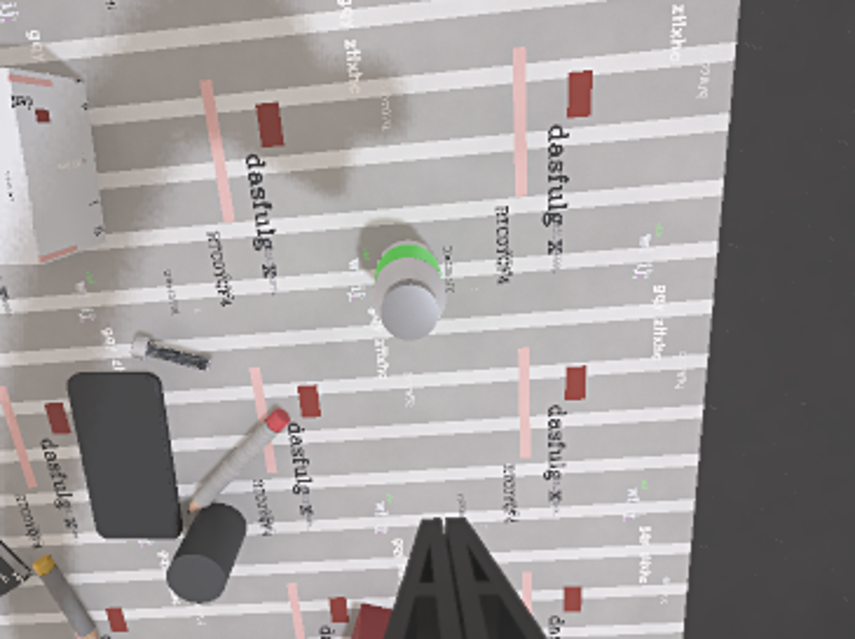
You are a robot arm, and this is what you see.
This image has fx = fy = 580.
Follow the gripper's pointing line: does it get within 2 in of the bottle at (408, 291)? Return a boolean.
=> true
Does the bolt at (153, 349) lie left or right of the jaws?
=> left
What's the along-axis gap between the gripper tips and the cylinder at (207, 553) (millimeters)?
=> 228 mm
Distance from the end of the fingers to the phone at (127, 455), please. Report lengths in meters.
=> 0.365 m
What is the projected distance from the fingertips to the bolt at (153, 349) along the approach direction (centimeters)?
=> 26.5 cm
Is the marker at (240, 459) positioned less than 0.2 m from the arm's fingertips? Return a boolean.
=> false
